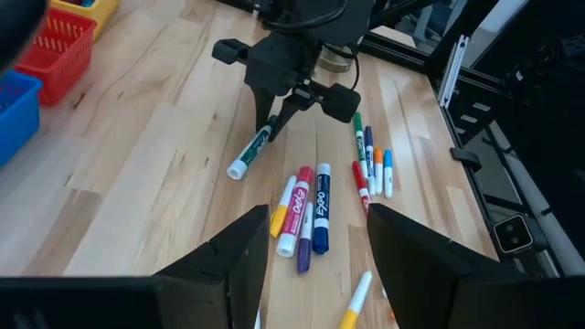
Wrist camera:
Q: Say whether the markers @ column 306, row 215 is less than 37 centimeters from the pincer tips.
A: Yep
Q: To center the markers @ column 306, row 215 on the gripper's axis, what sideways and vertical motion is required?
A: 0.3 centimeters right, 11.1 centimeters down
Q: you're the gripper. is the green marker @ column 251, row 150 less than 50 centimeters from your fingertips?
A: Yep
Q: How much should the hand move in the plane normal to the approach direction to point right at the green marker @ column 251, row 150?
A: 6.2 centimeters left, 4.6 centimeters down
